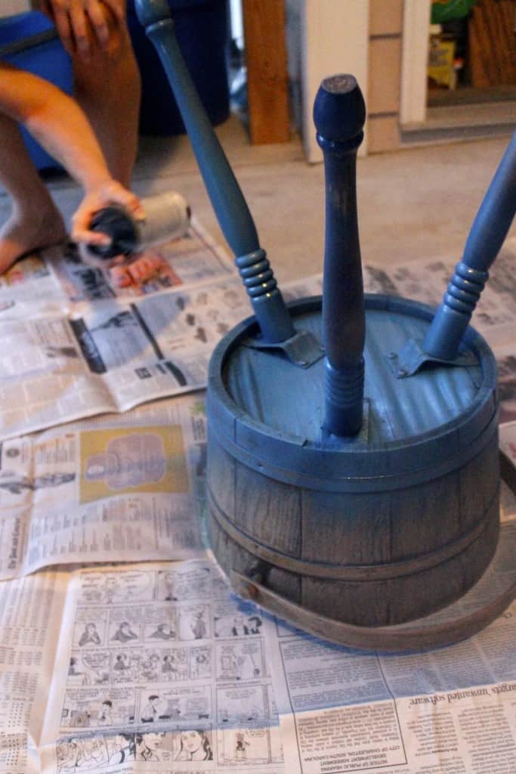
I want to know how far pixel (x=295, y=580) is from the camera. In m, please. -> 1.4 meters
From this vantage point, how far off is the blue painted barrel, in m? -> 1.3 meters
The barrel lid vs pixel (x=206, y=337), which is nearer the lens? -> the barrel lid
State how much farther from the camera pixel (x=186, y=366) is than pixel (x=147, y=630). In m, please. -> 0.4 meters
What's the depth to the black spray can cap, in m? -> 1.5 meters
